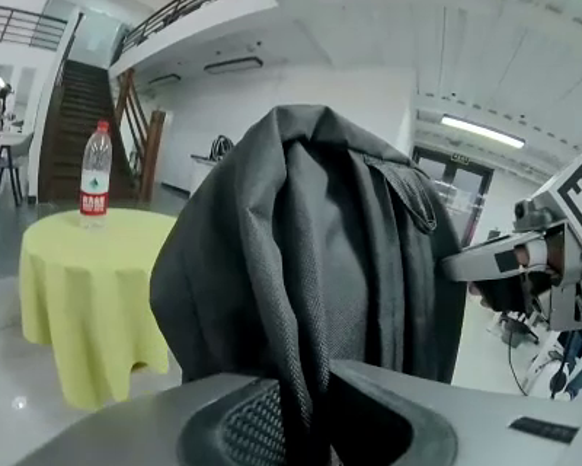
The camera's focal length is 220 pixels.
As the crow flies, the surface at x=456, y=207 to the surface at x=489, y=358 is 3.53 m.
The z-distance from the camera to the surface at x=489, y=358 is 1.46 m.
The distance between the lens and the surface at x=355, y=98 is 2.57 m.
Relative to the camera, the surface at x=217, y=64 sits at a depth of 2.96 m.
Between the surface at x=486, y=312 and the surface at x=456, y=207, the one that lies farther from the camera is the surface at x=456, y=207.
